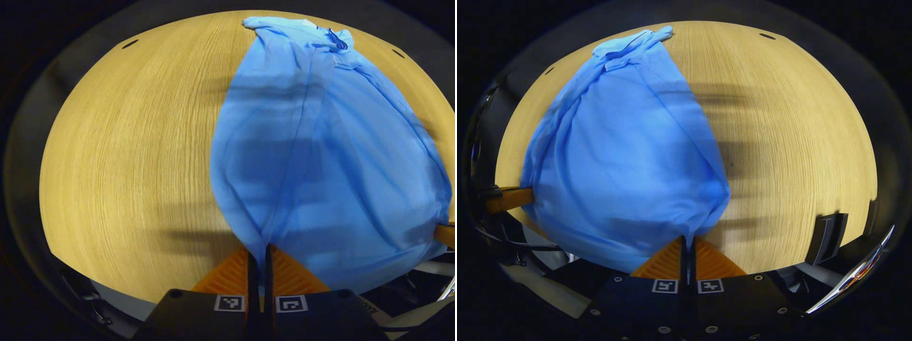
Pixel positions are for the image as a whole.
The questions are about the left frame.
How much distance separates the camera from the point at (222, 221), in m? 0.148 m.
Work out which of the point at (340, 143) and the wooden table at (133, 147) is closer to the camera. The point at (340, 143).
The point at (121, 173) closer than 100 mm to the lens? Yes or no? No.
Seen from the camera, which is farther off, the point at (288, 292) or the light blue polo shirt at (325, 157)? The light blue polo shirt at (325, 157).
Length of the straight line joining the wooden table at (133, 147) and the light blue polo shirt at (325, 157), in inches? 8.5 in.
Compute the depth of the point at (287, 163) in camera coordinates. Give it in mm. 147 mm.
